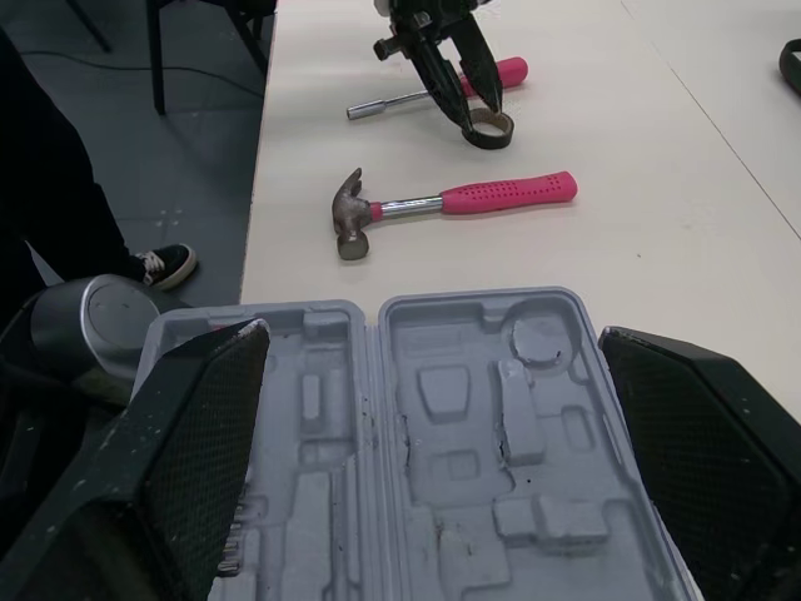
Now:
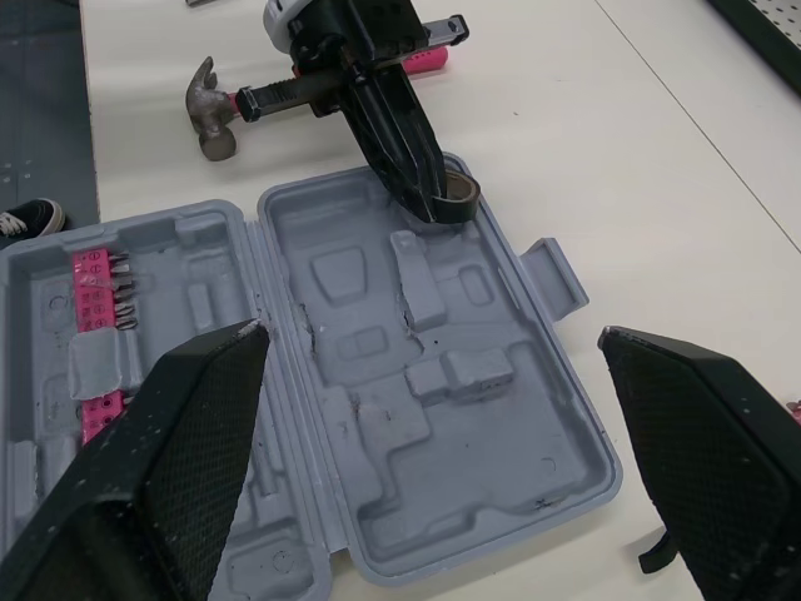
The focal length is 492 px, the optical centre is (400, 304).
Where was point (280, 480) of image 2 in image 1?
[354, 592]
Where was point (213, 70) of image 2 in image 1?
[360, 179]
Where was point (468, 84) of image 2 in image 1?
[594, 221]
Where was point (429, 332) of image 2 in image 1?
[524, 469]
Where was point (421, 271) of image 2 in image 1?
[524, 404]
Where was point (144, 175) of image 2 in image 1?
[285, 264]
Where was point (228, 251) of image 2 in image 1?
[344, 348]
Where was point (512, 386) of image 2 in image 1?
[604, 547]
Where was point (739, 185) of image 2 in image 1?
out of view
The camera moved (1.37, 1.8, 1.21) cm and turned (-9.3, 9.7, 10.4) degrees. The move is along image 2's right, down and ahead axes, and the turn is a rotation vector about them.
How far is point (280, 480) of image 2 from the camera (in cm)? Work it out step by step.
In image 1: (354, 592)
Lens distortion: small
Corrected for the turn = (354, 592) rotated by (9.3, -9.7, -10.4) degrees = (319, 509)
Parallax in x = 319 - 280 = 39 px
Pixels from centre = 319 - 400 = -81 px
Depth = (focal length * move right - pixels from centre * move ahead) / parallax = (492 * 1.37 - (-81) * 1.21) / 39 = (674.04 - (-98.01)) / 39 = 772.05 / 39 = 19.8 cm
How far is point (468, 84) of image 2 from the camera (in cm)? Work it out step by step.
In image 1: (594, 221)
Lens distortion: small
Corrected for the turn = (594, 221) rotated by (9.3, -9.7, -10.4) degrees = (485, 116)
Parallax in y = 116 - 84 = 32 px
Pixels from centre = 116 - 304 = -188 px
Depth = (focal length * move down - pixels from centre * move ahead) / parallax = (492 * 1.8 - (-188) * 1.21) / 32 = (885.6 - (-227.48)) / 32 = 1113.08 / 32 = 34.8 cm
